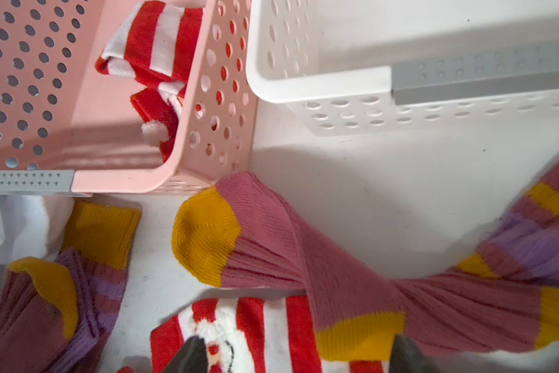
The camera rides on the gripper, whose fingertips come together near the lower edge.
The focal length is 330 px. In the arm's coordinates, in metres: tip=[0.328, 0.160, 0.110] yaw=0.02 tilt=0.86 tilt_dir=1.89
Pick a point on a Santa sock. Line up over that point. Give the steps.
Santa sock: pixel (271, 361)
Where the gripper would land: (336, 332)
Error right in the image ≈ -0.041 m
Error up in the image ≈ -0.017 m
Image right, in the arm's axes = (cos(yaw), sin(yaw)) = (cos(0.02), sin(0.02)) = (1.000, 0.020)
Image up, in the arm's axes = (-sin(yaw), cos(yaw)) = (-0.020, 1.000)
Move = error right · image right + error up · image up = -0.041 · (1.000, 0.020) + (-0.017) · (-0.020, 1.000) = (-0.041, -0.018) m
New position = tip + move = (0.328, 0.160) + (-0.041, -0.018) = (0.287, 0.142) m
Length of the move = √((-0.041)² + (-0.018)²) = 0.045 m
Lined up already (within 0.02 m)? 0.045 ≥ 0.02, so no
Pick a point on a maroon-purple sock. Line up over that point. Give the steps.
Maroon-purple sock: pixel (459, 296)
Where the gripper would land: (336, 332)
Error right in the image ≈ 0.054 m
Error up in the image ≈ 0.014 m
Image right, in the arm's axes = (cos(yaw), sin(yaw)) = (cos(0.02), sin(0.02)) = (1.000, 0.020)
Image up, in the arm's axes = (-sin(yaw), cos(yaw)) = (-0.020, 1.000)
Move = error right · image right + error up · image up = 0.054 · (1.000, 0.020) + 0.014 · (-0.020, 1.000) = (0.054, 0.015) m
New position = tip + move = (0.328, 0.160) + (0.054, 0.015) = (0.382, 0.175) m
Length of the move = √(0.054² + 0.015²) = 0.056 m
Lined up already (within 0.02 m)? 0.056 ≥ 0.02, so no
